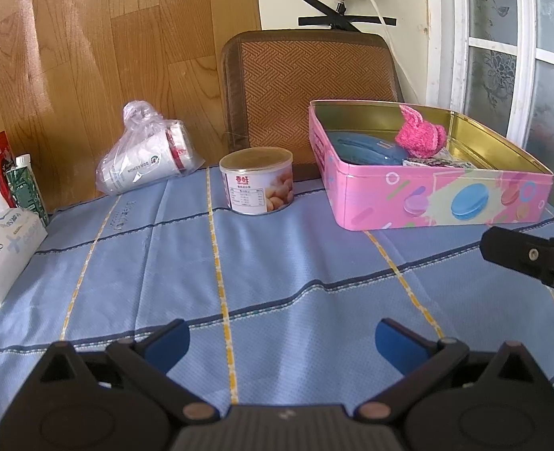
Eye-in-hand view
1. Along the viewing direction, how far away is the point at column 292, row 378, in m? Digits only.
0.165
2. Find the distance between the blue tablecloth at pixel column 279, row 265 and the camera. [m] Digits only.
0.253
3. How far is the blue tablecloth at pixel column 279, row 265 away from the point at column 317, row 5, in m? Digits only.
0.504
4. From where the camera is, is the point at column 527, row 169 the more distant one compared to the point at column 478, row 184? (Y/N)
Y
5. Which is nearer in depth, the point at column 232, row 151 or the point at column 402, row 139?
point at column 402, row 139
